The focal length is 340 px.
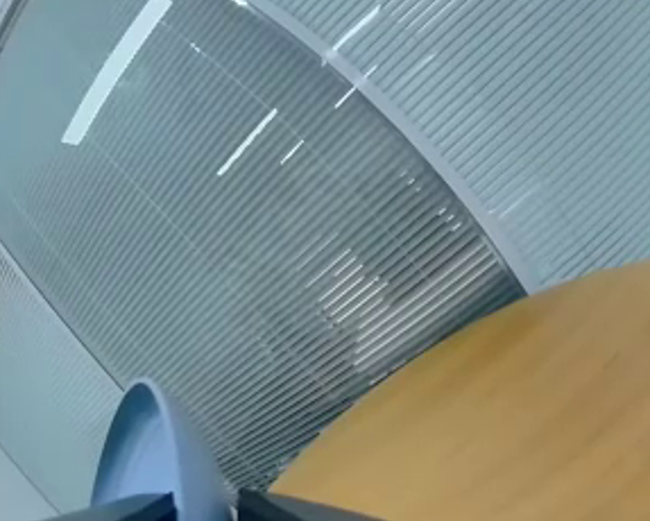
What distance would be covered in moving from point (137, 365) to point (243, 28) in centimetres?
98.8

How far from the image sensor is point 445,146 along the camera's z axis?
75.7cm

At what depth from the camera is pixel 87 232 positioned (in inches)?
33.96

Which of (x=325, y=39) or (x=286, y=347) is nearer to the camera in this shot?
(x=325, y=39)

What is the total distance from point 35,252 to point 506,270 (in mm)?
1373

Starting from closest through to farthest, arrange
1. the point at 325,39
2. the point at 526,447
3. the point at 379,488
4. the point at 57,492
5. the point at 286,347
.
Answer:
the point at 526,447, the point at 379,488, the point at 325,39, the point at 286,347, the point at 57,492

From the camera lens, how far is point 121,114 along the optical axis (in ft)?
2.635

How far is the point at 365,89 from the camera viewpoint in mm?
752

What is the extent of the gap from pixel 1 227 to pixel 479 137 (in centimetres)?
146.1

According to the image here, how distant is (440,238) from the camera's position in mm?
805

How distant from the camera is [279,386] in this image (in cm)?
88.8

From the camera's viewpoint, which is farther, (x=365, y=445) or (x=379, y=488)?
(x=365, y=445)

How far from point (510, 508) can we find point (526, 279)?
581 millimetres

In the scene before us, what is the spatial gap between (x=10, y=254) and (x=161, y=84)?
0.809 m

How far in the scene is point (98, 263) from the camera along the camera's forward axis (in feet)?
2.877

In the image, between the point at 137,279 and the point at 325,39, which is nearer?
the point at 325,39

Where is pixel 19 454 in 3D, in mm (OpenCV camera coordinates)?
(-1481, 933, 1066)

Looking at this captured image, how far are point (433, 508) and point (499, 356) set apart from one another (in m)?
0.288

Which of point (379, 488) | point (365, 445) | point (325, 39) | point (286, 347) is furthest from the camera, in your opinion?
point (286, 347)

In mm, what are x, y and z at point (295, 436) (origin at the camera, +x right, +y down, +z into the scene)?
(-66, 501, 906)

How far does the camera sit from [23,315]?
0.925 metres

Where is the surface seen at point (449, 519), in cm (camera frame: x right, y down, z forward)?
(16.2, 28.3, 33.2)

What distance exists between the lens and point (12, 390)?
998mm
